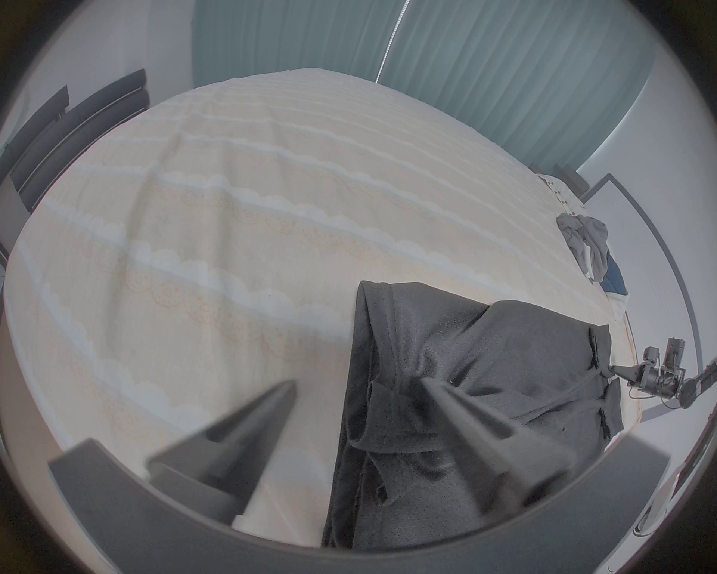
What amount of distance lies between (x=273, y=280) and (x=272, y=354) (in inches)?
1.71

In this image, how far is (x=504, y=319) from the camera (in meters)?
0.163

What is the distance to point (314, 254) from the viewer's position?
12.7 cm

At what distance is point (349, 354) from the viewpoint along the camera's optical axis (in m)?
0.105

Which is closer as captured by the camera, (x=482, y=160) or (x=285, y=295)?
(x=285, y=295)

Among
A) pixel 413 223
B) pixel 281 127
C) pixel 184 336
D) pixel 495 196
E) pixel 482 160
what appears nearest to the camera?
pixel 184 336

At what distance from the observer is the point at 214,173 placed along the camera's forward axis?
0.133 metres

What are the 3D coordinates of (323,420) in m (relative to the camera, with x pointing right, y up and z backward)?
(-0.017, -0.067, -0.085)

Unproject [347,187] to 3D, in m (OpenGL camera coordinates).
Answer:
(-0.009, 0.094, -0.170)

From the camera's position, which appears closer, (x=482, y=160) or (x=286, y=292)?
(x=286, y=292)

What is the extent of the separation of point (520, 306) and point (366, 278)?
19.1 centimetres

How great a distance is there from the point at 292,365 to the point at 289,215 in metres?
0.105

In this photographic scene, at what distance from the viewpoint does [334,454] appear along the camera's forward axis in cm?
7.8

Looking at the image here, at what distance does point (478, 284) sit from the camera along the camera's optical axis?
0.161 metres

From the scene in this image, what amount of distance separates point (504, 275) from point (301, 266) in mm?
208

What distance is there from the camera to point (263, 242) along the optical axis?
4.73 inches

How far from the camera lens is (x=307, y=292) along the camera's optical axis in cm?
11.4

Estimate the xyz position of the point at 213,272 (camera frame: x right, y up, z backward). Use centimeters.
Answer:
(-8.6, 0.9, -10.0)

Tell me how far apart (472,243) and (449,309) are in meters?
0.091

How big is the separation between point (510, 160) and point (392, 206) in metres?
0.944

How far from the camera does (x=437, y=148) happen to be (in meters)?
0.308

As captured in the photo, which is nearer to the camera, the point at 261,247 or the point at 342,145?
the point at 261,247

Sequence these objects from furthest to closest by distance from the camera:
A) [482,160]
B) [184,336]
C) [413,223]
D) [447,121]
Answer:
[447,121] → [482,160] → [413,223] → [184,336]
